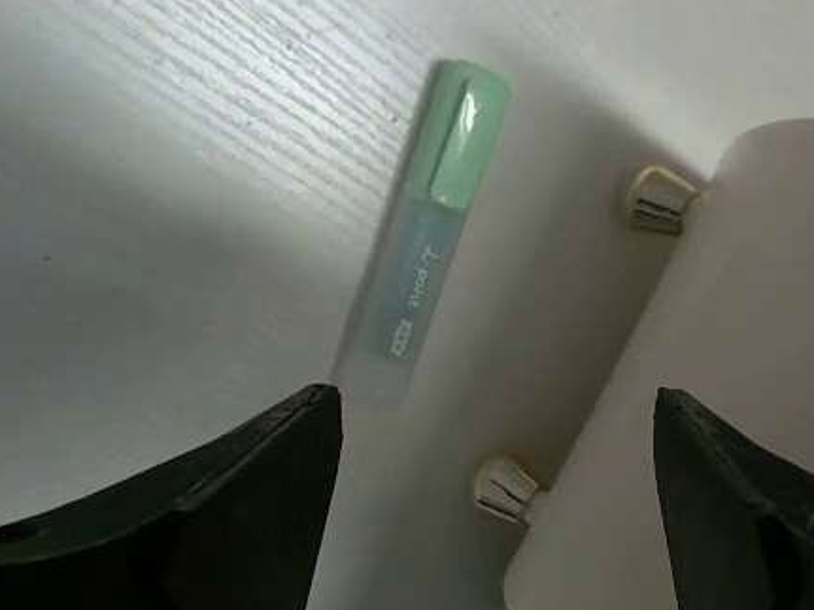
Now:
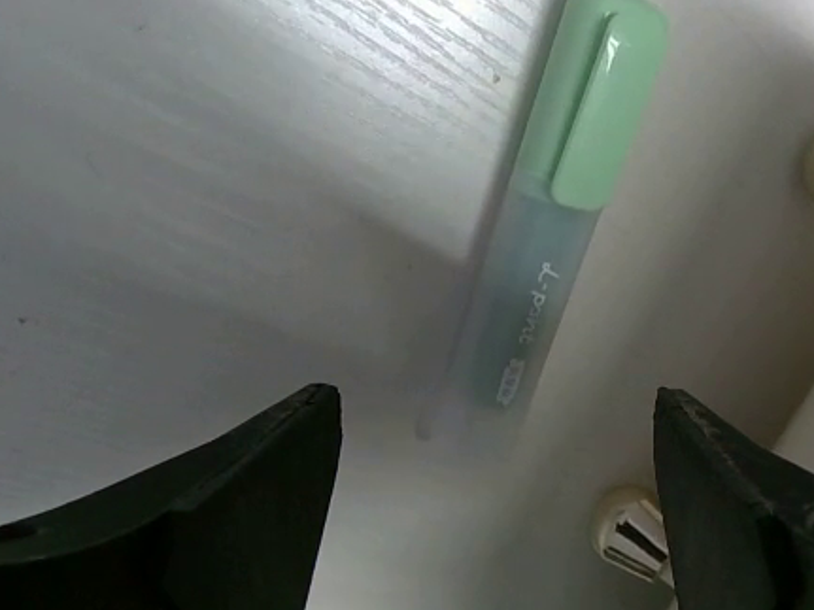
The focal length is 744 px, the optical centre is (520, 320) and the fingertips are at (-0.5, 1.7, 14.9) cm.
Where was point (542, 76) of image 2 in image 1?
[426, 117]
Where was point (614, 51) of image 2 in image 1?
[473, 102]
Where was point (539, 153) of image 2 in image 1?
[423, 168]
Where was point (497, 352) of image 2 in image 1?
[392, 314]
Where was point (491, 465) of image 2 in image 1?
[387, 414]
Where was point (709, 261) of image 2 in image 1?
[551, 265]
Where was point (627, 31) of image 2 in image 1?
[481, 88]
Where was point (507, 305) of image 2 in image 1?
[399, 277]
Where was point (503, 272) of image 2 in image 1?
[397, 253]
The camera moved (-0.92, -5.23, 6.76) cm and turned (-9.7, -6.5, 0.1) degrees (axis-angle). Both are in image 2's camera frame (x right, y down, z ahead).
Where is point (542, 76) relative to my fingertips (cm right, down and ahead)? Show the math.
Match in image 1: (426, 117)
Lens distortion: small
With the camera's turn undone = (426, 117) rotated by (9.7, 6.5, -0.1) degrees = (507, -24)
Shift in y = -24 - 76 = -100 px
Pixels from centre = -24 - 320 = -344 px
Depth = (focal length * move down - pixels from centre * move ahead) / shift = (744 * (-5.23) - (-344) * 6.76) / (-100) = (-3891.12 - (-2325.44)) / (-100) = -1565.68 / (-100) = 15.7 cm
Right of the camera = (x - centre x) * depth / focal length = (542 - 520) * 15.7 / 744 = 0.5 cm
Down from the camera = (y - centre y) * depth / focal length = (76 - 320) * 15.7 / 744 = -5.1 cm
From the fingertips = (right, down, depth) - fingertips = (0.5, -5.1, 15.7) - (-0.5, 1.7, 14.9) = (1.0, -6.8, 0.8) cm
Between the fingers? no
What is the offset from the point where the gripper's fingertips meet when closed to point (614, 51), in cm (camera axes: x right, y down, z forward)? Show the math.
Match in image 1: (473, 102)
Lens distortion: small
With the camera's turn undone = (473, 102) rotated by (9.7, 6.5, -0.1) degrees = (557, -43)
Shift in y = -43 - 51 = -94 px
Pixels from centre = -43 - 320 = -363 px
Depth = (focal length * move down - pixels from centre * move ahead) / shift = (744 * (-5.23) - (-363) * 6.76) / (-94) = (-3891.12 - (-2453.88)) / (-94) = -1437.24 / (-94) = 15.3 cm
Right of the camera = (x - centre x) * depth / focal length = (614 - 520) * 15.3 / 744 = 1.9 cm
Down from the camera = (y - centre y) * depth / focal length = (51 - 320) * 15.3 / 744 = -5.5 cm
From the fingertips = (right, down, depth) - fingertips = (1.9, -5.5, 15.3) - (-0.5, 1.7, 14.9) = (2.4, -7.2, 0.4) cm
Between the fingers? no
